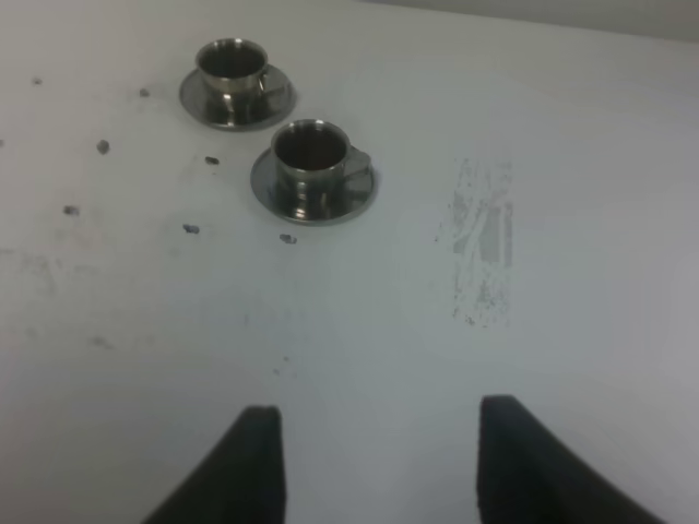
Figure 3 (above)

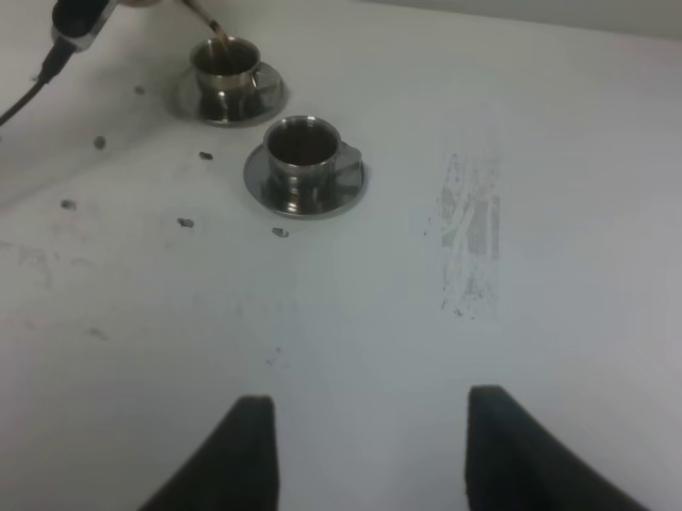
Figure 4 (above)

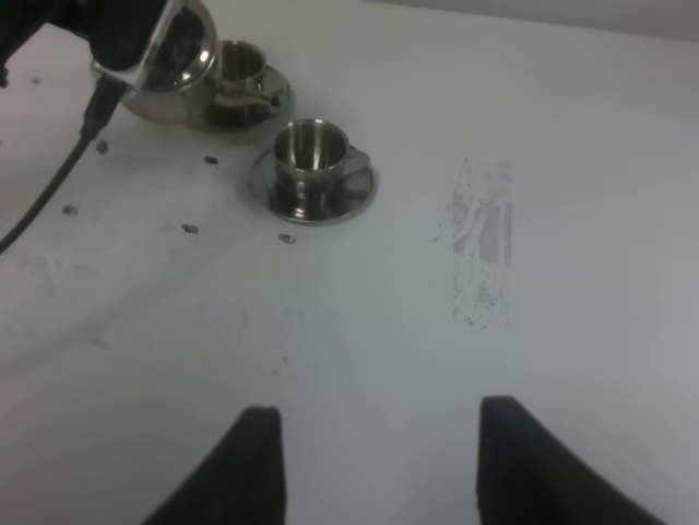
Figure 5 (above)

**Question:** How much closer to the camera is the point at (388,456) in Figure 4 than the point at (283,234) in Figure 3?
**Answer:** 0.109 m

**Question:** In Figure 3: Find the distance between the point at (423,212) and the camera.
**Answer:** about 0.502 m

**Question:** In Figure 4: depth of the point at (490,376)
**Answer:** about 0.408 m

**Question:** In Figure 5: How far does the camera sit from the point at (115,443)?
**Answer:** about 0.373 m

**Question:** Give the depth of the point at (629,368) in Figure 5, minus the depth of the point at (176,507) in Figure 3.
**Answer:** 0.338 m

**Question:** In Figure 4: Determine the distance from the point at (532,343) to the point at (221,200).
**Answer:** about 0.251 m

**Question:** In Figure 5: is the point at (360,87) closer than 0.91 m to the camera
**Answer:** yes

